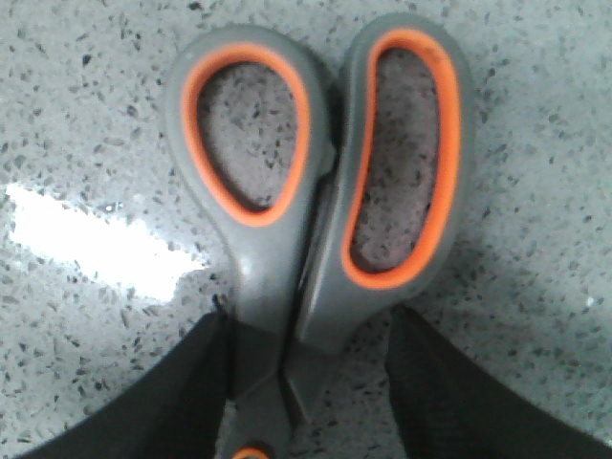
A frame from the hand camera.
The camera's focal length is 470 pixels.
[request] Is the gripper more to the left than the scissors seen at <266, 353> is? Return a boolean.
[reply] False
